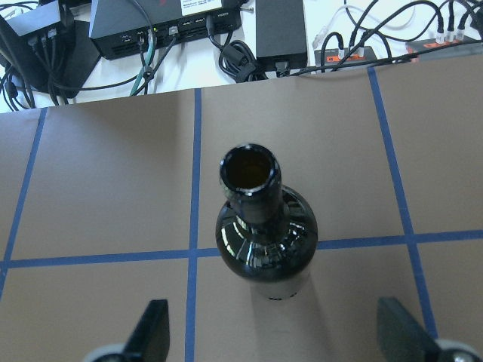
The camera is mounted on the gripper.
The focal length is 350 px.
Measured at the fingertips, my distance to the bottle near [266, 224] is 49mm.
